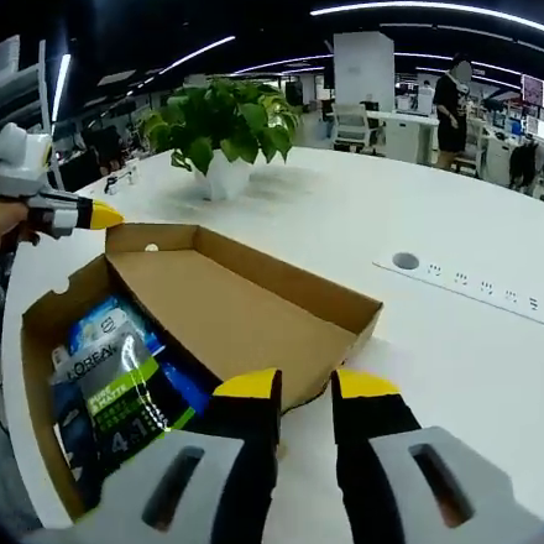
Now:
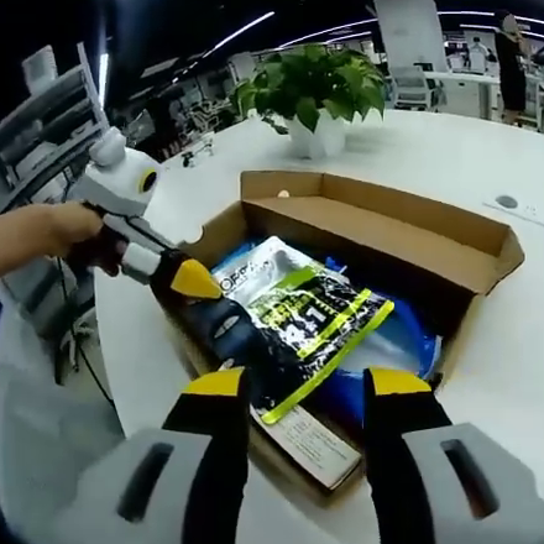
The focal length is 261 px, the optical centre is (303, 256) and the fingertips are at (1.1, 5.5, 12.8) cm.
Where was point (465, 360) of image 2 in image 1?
[295, 454]
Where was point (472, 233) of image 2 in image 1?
[336, 308]
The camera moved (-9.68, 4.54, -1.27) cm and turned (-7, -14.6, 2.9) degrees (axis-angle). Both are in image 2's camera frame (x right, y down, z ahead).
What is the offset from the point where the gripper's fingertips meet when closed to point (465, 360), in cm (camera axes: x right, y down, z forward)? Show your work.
In image 1: (295, 454)
Lens distortion: too large to triangulate
Estimated depth ≈ 18.5 cm
Right of the camera ≈ 14.3 cm
Down from the camera ≈ 9.2 cm
From the fingertips = (right, down, depth) - fingertips = (14.3, 9.2, 18.5) - (1.1, 5.5, 12.8) = (13.2, 3.7, 5.7) cm
Between the fingers? no
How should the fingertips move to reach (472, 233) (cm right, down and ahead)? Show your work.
In image 1: (336, 308)
Lens distortion: too large to triangulate
Estimated depth ≈ 25.7 cm
Right of the camera ≈ 19.7 cm
Down from the camera ≈ -2.7 cm
From the fingertips = (right, down, depth) - fingertips = (19.7, -2.7, 25.7) - (1.1, 5.5, 12.8) = (18.6, -8.2, 12.9) cm
Between the fingers? no
